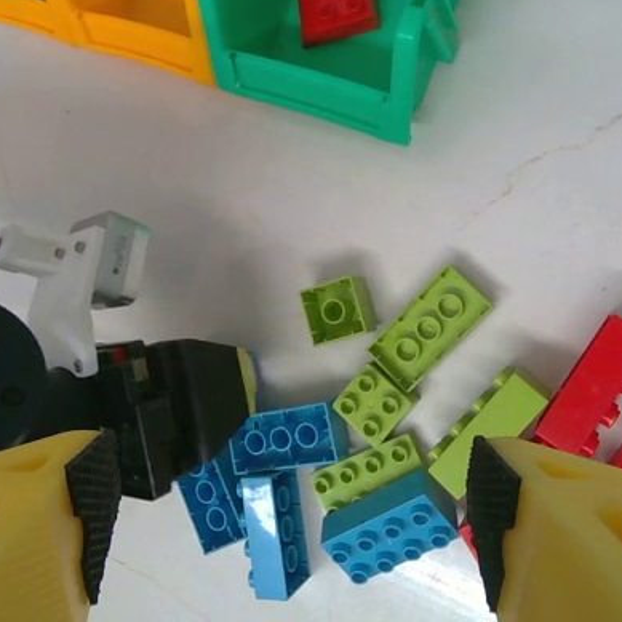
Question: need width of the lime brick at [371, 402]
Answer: 32 mm

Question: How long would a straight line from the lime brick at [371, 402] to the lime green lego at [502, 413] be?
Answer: 68 mm

